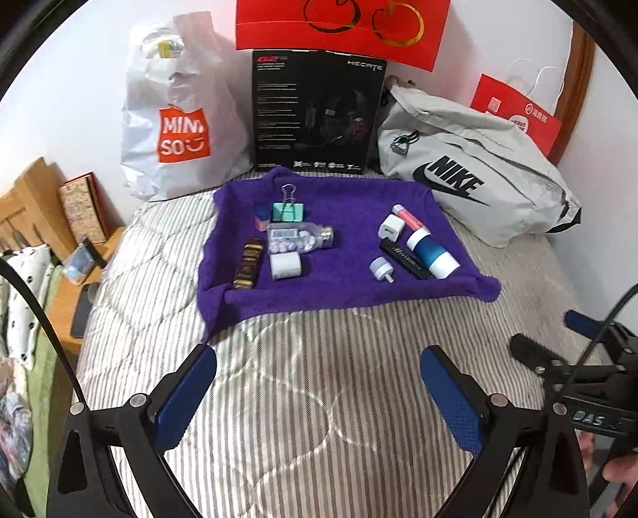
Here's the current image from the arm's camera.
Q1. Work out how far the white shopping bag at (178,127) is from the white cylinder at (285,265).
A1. Measured in 3D, the distance from the white shopping bag at (178,127) to the white cylinder at (285,265) is 25.1 cm.

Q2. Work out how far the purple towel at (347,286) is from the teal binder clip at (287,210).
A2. Measured in 3D, the distance from the purple towel at (347,286) to the teal binder clip at (287,210) is 15.4 cm.

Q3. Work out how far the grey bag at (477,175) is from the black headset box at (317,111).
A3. Measured in 3D, the distance from the grey bag at (477,175) to the black headset box at (317,111) is 27.8 cm.

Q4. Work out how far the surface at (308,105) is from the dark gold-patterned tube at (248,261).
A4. Measured in 3D, the distance from the surface at (308,105) to the dark gold-patterned tube at (248,261) is 26.7 cm.

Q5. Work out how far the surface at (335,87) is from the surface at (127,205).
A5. Measured in 3D, the distance from the surface at (335,87) to the surface at (127,205) is 61.1 cm.

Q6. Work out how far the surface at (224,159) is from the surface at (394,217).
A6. Measured in 3D, the distance from the surface at (224,159) to the surface at (394,217) is 28.3 cm.

